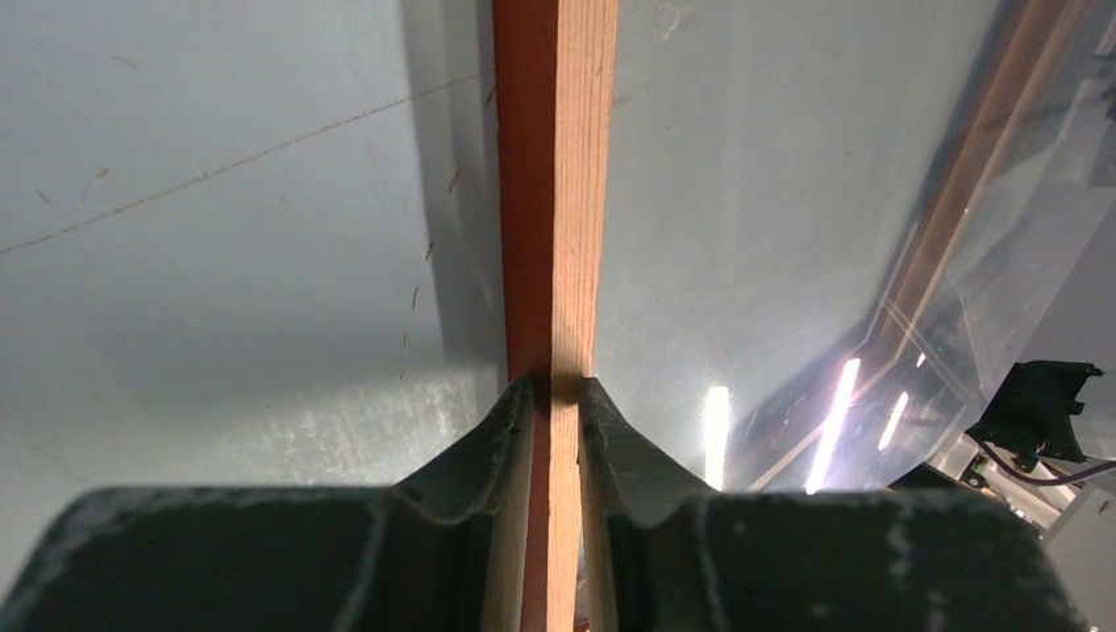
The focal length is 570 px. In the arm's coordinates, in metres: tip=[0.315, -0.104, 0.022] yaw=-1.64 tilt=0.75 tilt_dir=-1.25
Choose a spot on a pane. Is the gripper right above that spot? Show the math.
Pane: at (862, 198)
Going straight down, the gripper lands at: (556, 389)
Offset right in the image ≈ 0.219 m
Offset up in the image ≈ -0.014 m, ignoring height (the point only appears above the landing spot because of the viewpoint)
Image right, in the arm's axes = (cos(yaw), sin(yaw)) = (cos(-1.64), sin(-1.64)) = (-0.069, -0.998)
Image up, in the arm's axes = (-sin(yaw), cos(yaw)) = (0.998, -0.069)
Move = offset right × image right + offset up × image up = 0.219 × (-0.069, -0.998) + (-0.014) × (0.998, -0.069) = (-0.029, -0.218) m
New position = tip + move = (0.315, -0.104) + (-0.029, -0.218) = (0.286, -0.322) m
Length of the move = √((-0.029)² + (-0.218)²) = 0.220 m
Lined up (within 0.02 m)? 0.220 ≥ 0.02, so no
